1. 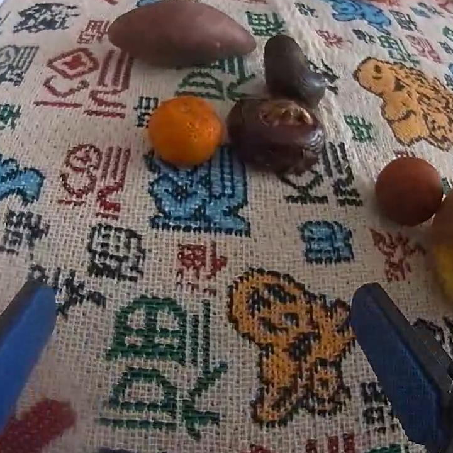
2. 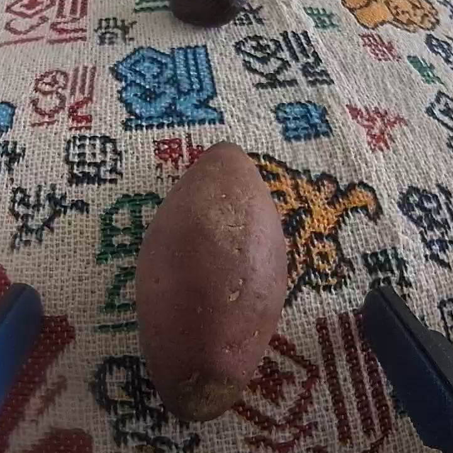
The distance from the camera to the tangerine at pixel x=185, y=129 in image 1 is 15.7 centimeters.
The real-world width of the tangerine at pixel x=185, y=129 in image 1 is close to 3.1 centimeters.
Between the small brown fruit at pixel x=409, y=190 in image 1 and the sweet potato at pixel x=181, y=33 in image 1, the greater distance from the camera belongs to the sweet potato.
